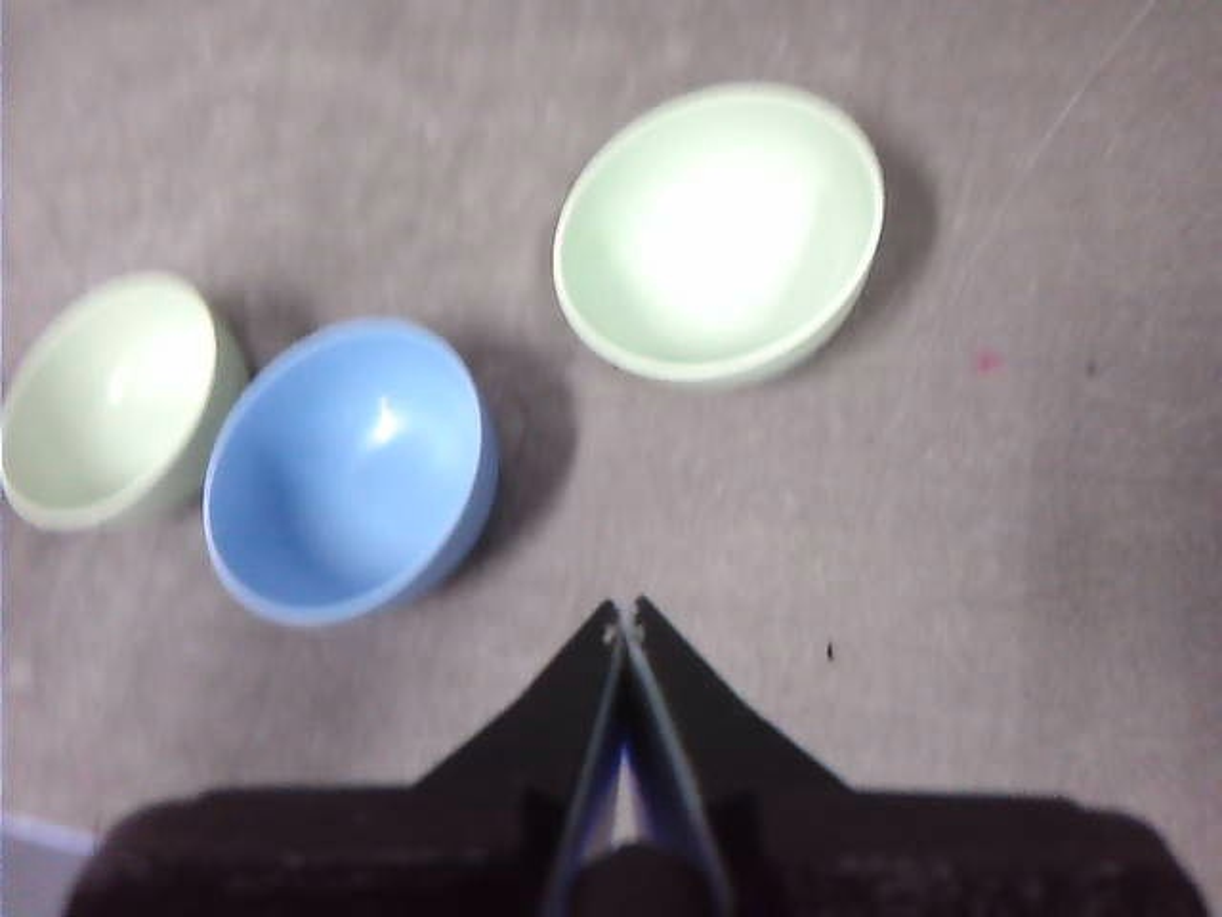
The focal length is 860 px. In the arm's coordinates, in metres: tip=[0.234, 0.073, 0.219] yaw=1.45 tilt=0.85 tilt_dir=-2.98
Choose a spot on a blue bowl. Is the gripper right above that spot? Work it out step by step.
Blue bowl: at (350, 469)
Where the gripper would land: (793, 763)
Error right in the picture: about -0.209 m
Error up in the picture: about 0.143 m
Picture right, in the arm's axes = (cos(yaw), sin(yaw)) = (cos(1.45), sin(1.45)) = (0.121, 0.993)
Picture up, in the arm's axes = (-sin(yaw), cos(yaw)) = (-0.993, 0.121)
Move = error right * picture right + error up * picture up = -0.209 * (0.121, 0.993) + 0.143 * (-0.993, 0.121) = (-0.167, -0.190) m
Goal = tip + move = (0.234, 0.073) + (-0.167, -0.190) = (0.067, -0.117) m
Length of the move = sqrt((-0.167)^2 + (-0.190)^2) = 0.253 m
Lined up (within 0.02 m)? 0.253 >= 0.02, so no
